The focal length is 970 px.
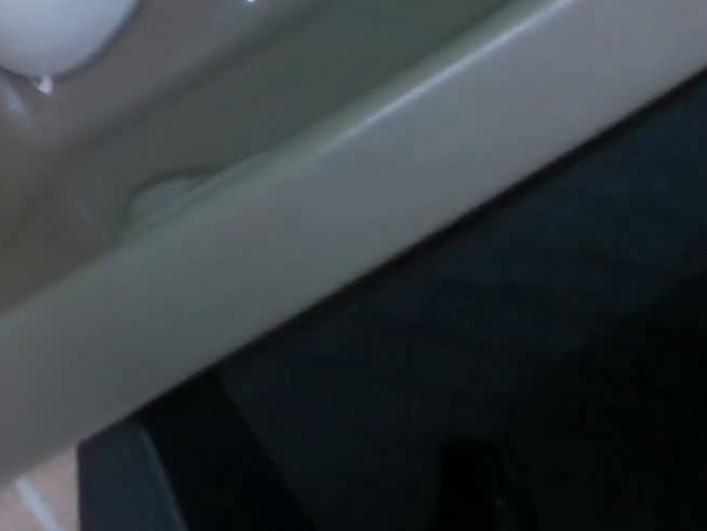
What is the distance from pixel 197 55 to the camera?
18.6 centimetres

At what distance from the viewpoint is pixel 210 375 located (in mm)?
190

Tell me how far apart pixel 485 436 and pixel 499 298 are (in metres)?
0.03

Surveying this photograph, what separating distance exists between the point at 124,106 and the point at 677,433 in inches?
4.98

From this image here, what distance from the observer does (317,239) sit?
8.8cm

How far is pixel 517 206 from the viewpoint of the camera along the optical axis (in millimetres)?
188

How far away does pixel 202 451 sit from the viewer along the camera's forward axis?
0.18 m

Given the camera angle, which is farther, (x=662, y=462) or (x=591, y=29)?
(x=662, y=462)

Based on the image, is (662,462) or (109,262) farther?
(662,462)

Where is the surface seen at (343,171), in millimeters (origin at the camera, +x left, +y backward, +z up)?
(1, -88, 9)

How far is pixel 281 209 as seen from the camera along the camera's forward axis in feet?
0.29

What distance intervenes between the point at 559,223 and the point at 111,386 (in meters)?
0.12

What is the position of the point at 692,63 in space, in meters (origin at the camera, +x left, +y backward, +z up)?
(-0.031, -0.089, 0.018)

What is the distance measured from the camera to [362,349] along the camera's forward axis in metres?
0.19

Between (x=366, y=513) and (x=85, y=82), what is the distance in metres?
0.10

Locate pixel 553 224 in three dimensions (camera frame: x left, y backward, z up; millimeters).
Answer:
(-39, -188, 8)

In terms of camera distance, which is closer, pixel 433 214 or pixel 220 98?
pixel 433 214

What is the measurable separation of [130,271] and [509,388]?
0.12m

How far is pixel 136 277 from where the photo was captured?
88 mm

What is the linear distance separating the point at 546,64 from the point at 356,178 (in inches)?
0.78

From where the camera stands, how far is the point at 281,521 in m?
0.19
